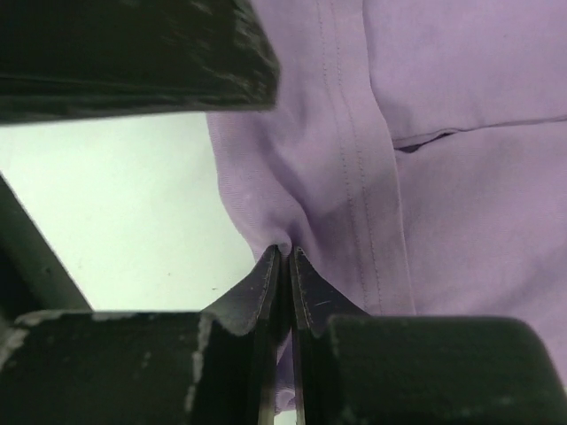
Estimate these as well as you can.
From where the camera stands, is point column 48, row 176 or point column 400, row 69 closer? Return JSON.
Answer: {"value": "point column 400, row 69"}
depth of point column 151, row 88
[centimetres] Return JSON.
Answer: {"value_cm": 7.4}
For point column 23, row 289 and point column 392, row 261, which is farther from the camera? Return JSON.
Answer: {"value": "point column 23, row 289"}
